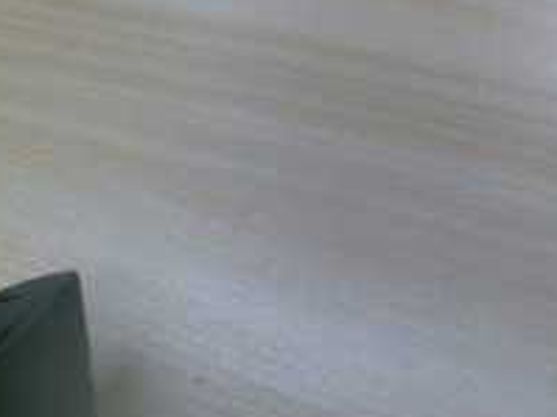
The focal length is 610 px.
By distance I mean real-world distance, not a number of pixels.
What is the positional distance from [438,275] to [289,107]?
0.157 ft

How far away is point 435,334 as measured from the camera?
10.6 cm

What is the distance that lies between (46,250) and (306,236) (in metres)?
0.05

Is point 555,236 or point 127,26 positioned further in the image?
point 127,26

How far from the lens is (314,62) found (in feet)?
0.45

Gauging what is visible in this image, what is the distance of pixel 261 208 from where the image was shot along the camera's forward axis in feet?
0.40

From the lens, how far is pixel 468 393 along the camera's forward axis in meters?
0.10

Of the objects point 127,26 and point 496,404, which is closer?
point 496,404

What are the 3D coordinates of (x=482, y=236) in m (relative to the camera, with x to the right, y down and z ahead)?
(0.039, 0.005, 0.113)

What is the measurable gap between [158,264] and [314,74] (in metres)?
0.05

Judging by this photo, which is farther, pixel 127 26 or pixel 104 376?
pixel 127 26

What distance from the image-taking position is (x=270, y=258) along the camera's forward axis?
0.12 meters

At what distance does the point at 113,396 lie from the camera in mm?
108

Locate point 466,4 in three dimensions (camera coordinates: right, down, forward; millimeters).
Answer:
(43, -47, 140)

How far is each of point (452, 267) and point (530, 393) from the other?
1.04 inches

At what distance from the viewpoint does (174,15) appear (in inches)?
5.85

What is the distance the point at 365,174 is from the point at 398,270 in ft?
0.07

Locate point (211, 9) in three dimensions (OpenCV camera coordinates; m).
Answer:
(-0.015, -0.046, 0.148)

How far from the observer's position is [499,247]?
11.2cm

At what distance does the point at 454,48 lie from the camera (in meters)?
0.13

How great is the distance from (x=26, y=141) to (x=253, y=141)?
1.92 inches
